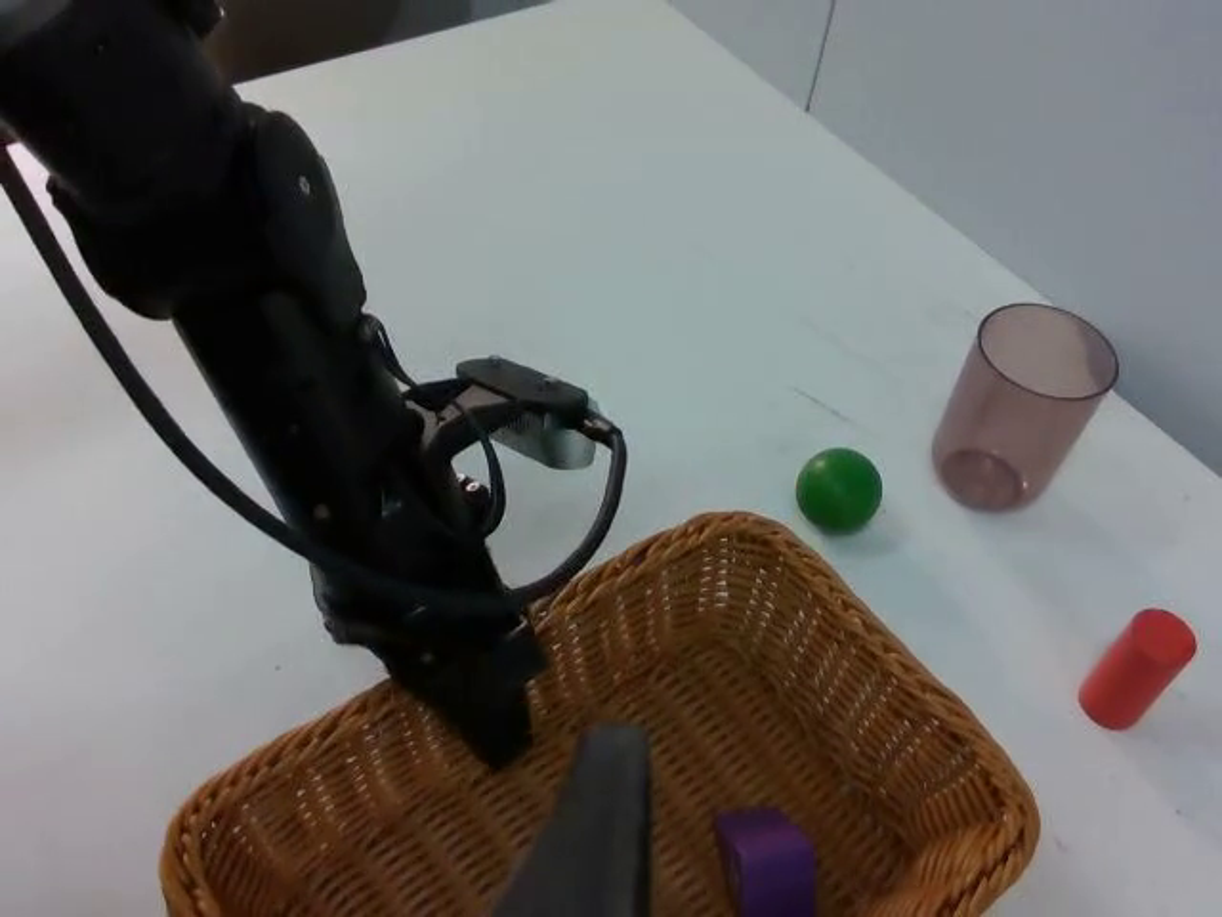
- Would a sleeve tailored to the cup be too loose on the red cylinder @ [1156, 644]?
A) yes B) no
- A
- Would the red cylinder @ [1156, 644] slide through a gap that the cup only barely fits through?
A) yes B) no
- A
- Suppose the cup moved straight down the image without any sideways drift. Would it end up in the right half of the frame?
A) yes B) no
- A
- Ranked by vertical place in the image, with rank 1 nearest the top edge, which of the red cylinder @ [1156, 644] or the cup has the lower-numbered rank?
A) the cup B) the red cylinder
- A
